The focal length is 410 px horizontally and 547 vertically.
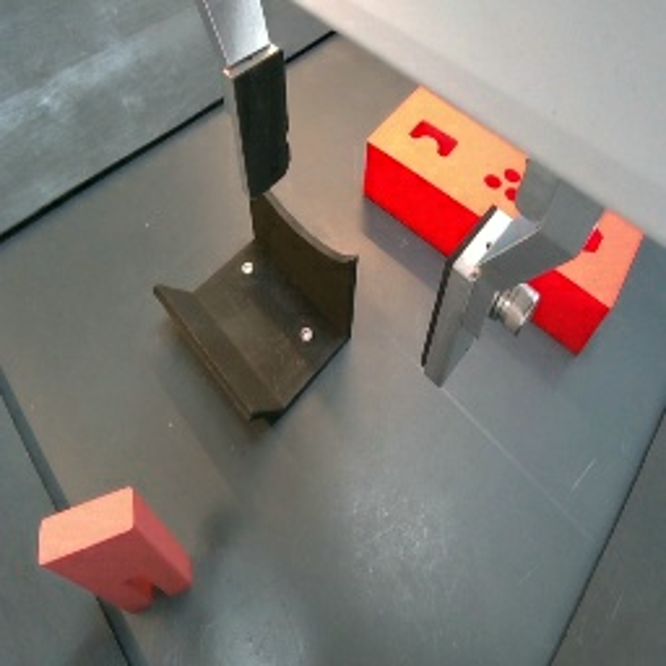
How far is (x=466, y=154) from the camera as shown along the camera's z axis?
1.219 ft

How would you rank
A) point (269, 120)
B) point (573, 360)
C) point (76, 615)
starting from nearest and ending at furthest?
point (269, 120) → point (76, 615) → point (573, 360)

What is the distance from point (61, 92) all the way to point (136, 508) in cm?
37.3

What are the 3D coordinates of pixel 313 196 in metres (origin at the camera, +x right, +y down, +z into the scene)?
(-0.012, -0.106, 0.419)

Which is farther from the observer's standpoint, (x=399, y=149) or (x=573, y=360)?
(x=399, y=149)

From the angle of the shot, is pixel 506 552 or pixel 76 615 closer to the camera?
pixel 76 615

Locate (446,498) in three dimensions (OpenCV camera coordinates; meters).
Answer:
(0.085, 0.088, 0.286)

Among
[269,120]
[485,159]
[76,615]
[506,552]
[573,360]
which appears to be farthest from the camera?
[485,159]

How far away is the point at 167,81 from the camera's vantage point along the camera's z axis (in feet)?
1.491

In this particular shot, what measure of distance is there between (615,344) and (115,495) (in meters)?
0.382

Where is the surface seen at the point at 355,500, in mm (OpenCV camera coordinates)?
(21, 88, 284)

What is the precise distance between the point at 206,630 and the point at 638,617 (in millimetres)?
258

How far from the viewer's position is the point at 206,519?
27.8 centimetres

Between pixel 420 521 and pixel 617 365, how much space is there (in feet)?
0.663

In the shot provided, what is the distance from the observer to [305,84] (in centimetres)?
50.8

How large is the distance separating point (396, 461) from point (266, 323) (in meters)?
0.134

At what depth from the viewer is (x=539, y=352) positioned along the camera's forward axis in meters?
0.339

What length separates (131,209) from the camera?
0.409m

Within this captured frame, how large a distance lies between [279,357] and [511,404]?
0.185 m

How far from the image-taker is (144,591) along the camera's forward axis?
241 millimetres

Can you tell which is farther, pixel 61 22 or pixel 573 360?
pixel 61 22

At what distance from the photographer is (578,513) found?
0.924ft

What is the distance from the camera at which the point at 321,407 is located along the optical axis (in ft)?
1.036
